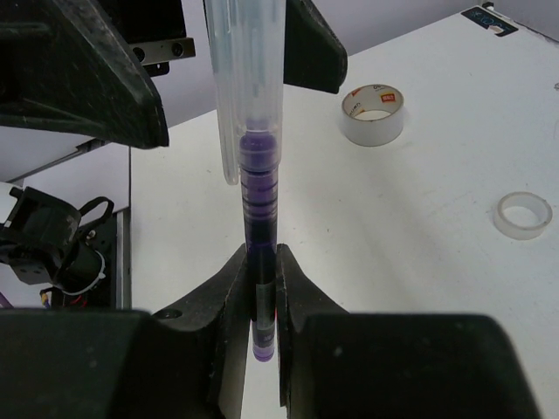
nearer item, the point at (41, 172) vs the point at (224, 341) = point at (224, 341)
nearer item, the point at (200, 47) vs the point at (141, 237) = point at (141, 237)
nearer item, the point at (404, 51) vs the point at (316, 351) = point at (316, 351)
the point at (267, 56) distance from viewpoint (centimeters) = 6.3
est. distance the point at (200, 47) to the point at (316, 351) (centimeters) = 66.3
